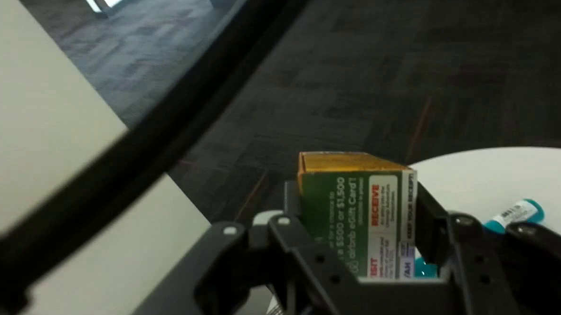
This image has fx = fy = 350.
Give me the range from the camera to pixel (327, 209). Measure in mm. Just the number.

147

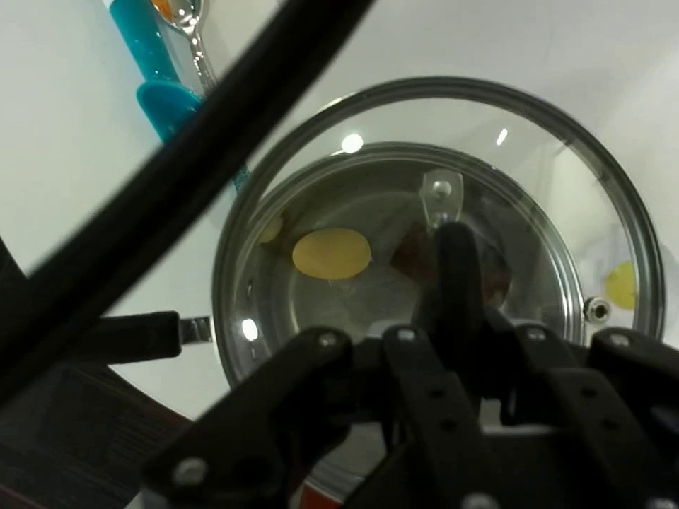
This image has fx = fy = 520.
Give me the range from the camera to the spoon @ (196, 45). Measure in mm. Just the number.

347

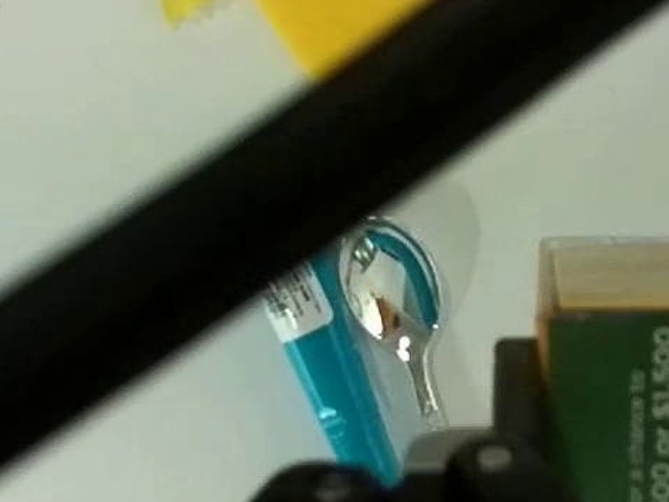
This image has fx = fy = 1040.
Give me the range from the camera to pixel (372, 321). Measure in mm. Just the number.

378

